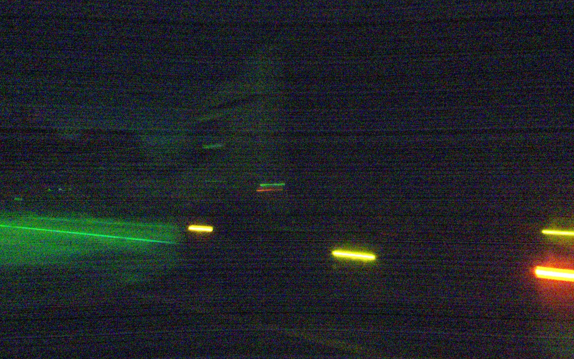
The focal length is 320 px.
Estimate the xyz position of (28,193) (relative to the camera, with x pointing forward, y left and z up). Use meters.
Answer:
(25.09, 20.40, -1.10)

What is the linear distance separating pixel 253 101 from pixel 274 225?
6.37 feet

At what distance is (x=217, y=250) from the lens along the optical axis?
5485 mm

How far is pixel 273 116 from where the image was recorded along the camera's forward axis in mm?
5018

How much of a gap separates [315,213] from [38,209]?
87.5 feet

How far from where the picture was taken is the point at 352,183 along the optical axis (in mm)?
4191

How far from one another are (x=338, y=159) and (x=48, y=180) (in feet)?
85.1

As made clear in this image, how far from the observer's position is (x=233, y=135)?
5532 millimetres

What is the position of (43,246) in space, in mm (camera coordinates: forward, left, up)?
(8765, 6770, -1783)

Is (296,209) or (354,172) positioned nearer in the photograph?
(354,172)

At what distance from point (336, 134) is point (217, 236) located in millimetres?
2663

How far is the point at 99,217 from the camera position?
1899cm

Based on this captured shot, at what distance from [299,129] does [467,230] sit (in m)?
2.55

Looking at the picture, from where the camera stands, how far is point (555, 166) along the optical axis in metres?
3.08

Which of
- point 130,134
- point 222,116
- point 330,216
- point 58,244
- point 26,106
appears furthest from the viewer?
point 26,106

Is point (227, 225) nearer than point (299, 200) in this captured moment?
No

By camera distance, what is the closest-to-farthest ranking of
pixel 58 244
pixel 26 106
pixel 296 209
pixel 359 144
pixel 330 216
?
pixel 359 144, pixel 296 209, pixel 330 216, pixel 58 244, pixel 26 106

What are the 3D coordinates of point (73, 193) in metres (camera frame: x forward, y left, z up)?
(22.03, 14.81, -0.91)

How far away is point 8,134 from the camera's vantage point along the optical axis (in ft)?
106

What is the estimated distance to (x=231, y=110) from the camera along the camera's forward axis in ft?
18.0

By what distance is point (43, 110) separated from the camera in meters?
35.8

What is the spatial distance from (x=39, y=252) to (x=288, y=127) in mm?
6966
